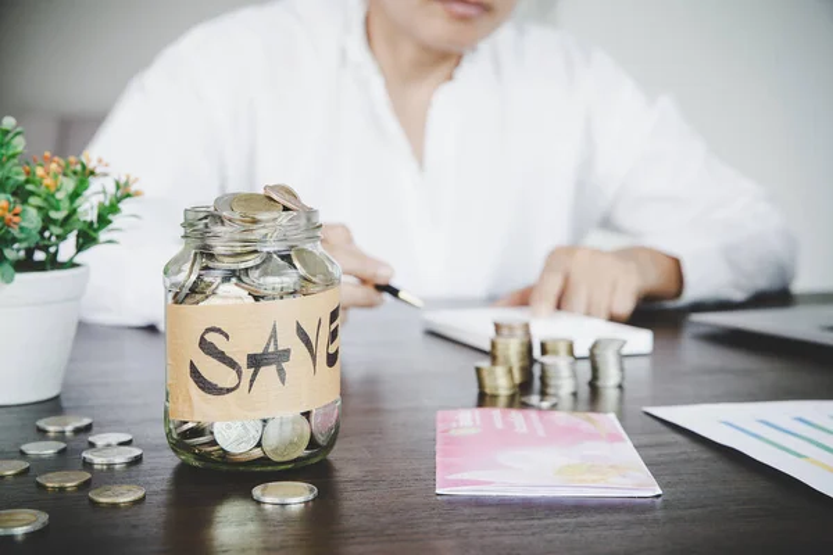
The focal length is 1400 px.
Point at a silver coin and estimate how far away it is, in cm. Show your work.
Position in the image: (285, 493)
Edge pixels: (251, 494), (317, 491)
Size in pixels = √((317 - 251)² + (494 - 491)²) = 66 px
True size ≈ 2.6 cm
Distance = focal length × true size / size in pixels = 1400 × 2.6 / 66 = 55.2 cm
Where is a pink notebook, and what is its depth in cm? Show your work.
Position in the image: (537, 455)
Edge pixels: (438, 447), (646, 466)
Size in pixels = √((646 - 438)² + (466 - 447)²) = 209 px
True size ≈ 9.2 cm
Distance = focal length × true size / size in pixels = 1400 × 9.2 / 209 = 61.6 cm
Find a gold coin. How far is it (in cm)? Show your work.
Position in the image: (117, 494)
Edge pixels: (88, 496), (143, 493)
Size in pixels = √((143 - 88)² + (496 - 493)²) = 55 px
True size ≈ 2.2 cm
Distance = focal length × true size / size in pixels = 1400 × 2.2 / 55 = 56.0 cm
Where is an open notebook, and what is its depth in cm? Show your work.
Position in the image: (540, 328)
Edge pixels: (424, 319), (651, 336)
Size in pixels = √((651 - 424)² + (336 - 319)²) = 228 px
True size ≈ 15.4 cm
Distance = focal length × true size / size in pixels = 1400 × 15.4 / 228 = 94.6 cm
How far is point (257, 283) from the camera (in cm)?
58.2
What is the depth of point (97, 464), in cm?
60.5
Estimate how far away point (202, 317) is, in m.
0.579
